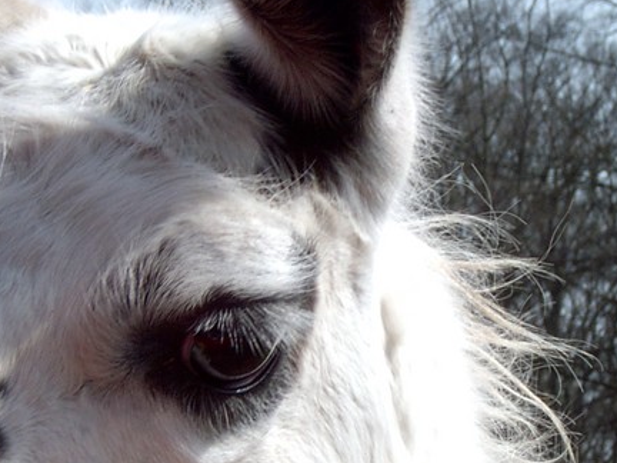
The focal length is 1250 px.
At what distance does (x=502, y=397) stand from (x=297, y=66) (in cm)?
134

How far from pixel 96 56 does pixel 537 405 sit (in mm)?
1541

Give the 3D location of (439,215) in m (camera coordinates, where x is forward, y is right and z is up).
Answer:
(3.70, 0.38, 0.05)

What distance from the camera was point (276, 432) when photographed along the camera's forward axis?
2153 millimetres

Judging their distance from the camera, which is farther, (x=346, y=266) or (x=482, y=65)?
(x=482, y=65)

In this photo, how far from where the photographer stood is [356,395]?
2.32 metres

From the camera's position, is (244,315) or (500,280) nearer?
(244,315)

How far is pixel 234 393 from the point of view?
6.85 feet

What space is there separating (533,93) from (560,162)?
1.72m

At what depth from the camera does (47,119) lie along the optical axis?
2.27 m

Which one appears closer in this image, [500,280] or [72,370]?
[72,370]

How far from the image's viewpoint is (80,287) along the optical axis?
1.98 meters

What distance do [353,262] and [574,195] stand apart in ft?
73.1

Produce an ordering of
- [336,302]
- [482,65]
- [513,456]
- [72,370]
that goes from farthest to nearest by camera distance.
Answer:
1. [482,65]
2. [513,456]
3. [336,302]
4. [72,370]

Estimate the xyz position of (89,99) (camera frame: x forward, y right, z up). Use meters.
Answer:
(2.35, -0.41, 0.25)

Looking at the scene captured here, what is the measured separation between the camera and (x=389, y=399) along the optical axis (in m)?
2.46

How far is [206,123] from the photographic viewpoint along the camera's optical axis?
2346 mm

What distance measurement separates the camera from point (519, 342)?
348 cm

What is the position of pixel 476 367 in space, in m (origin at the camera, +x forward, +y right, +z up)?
(3.26, 0.44, -0.36)

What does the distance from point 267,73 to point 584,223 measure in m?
23.1

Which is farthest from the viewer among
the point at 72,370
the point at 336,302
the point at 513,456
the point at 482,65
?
the point at 482,65

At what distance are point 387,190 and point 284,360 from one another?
474 millimetres

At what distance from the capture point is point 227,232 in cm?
213
